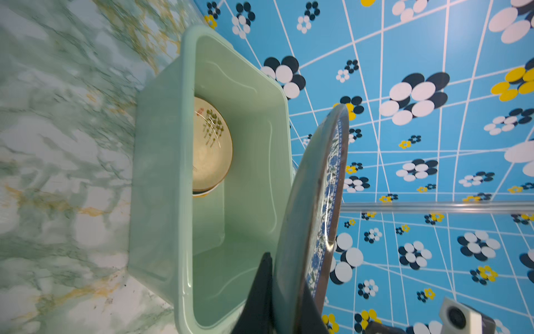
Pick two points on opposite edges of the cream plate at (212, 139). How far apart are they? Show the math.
True size ~ 17.1 cm
Edges: (212, 187), (213, 106)
Size in pixels = sqrt((213 - 212)**2 + (187 - 106)**2) = 81 px
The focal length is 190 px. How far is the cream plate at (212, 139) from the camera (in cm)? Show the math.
Depth = focal length * true size / size in pixels = 190 * 17.1 / 81 = 40.1 cm
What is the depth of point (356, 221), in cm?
98.8
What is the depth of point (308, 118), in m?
0.689
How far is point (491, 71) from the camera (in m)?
0.452
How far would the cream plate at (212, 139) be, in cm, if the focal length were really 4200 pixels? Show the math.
Depth = focal length * true size / size in pixels = 4200 * 17.1 / 81 = 886.7 cm
